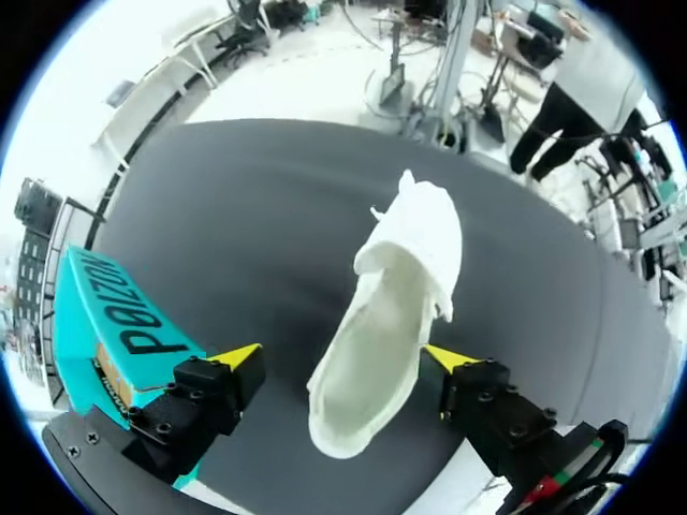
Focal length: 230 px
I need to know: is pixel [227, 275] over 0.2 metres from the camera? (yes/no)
Yes
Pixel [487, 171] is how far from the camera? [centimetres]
29.2 centimetres
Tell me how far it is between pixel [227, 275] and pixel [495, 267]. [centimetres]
36.5 centimetres
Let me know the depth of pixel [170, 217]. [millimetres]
322 millimetres
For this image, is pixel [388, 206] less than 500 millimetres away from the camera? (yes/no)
Yes
